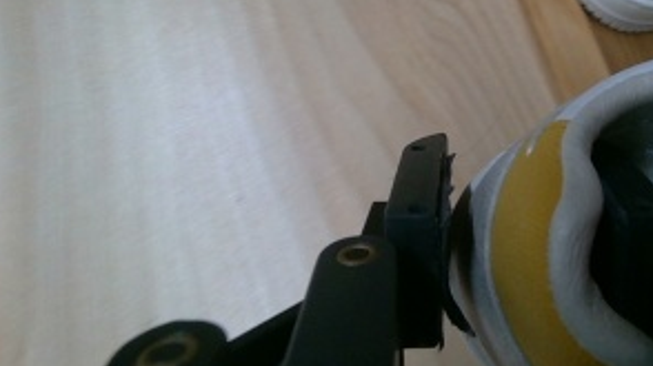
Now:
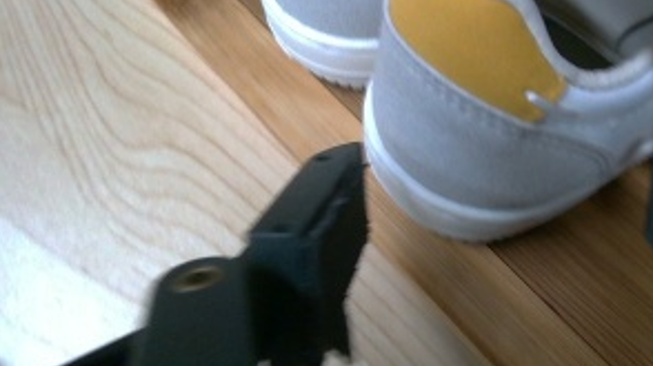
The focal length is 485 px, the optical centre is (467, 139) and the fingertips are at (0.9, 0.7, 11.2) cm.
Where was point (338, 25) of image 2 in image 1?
out of view
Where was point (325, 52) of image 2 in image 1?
out of view
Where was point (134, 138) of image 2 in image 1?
out of view
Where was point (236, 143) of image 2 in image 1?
[500, 23]
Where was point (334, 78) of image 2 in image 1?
[594, 9]
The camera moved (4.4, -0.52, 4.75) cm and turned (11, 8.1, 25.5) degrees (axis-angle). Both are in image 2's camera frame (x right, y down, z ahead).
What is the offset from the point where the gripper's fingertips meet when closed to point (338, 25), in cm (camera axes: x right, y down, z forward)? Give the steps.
In image 1: out of view, so can't triangulate
Estimated depth: about 13.2 cm
Right of the camera = (x - centre x) * depth / focal length = (338 - 467) * 13.2 / 485 = -3.5 cm
Down from the camera = (y - centre y) * depth / focal length = (25 - 139) * 13.2 / 485 = -3.1 cm
Offset = (right, down, depth) - fingertips = (-3.5, -3.1, 13.2) - (0.9, 0.7, 11.2) = (-4.4, -3.8, 2.0) cm
Would the fingertips close on that exact spot? no
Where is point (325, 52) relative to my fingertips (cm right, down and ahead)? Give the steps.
In image 1: out of view, so can't triangulate
Estimated depth: about 14.0 cm
Right of the camera = (x - centre x) * depth / focal length = (325 - 467) * 14.0 / 485 = -4.1 cm
Down from the camera = (y - centre y) * depth / focal length = (52 - 139) * 14.0 / 485 = -2.5 cm
Offset = (right, down, depth) - fingertips = (-4.1, -2.5, 14.0) - (0.9, 0.7, 11.2) = (-5.0, -3.2, 2.8) cm
Would the fingertips close on that exact spot? no
